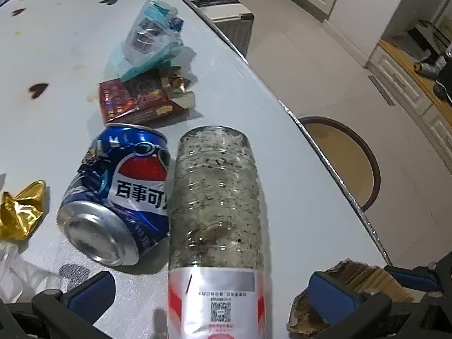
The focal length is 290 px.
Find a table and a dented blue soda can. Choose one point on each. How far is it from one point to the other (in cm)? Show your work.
Table: at (17, 76), depth ≈ 29.7 cm
Dented blue soda can: at (118, 197), depth ≈ 21.2 cm
Difference across the image ≈ 25.1 cm
Depth difference = 29.7 - 21.2 = 8.5 cm
Distance = √(difference across the image² + depth difference²) = √(25.1² + 8.5²) = 26.5 cm
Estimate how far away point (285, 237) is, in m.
0.242
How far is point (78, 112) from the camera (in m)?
0.277
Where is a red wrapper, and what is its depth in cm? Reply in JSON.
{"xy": [138, 99], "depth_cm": 26.0}
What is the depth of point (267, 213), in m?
0.249
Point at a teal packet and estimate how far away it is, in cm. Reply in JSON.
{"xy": [148, 37], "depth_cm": 24.7}
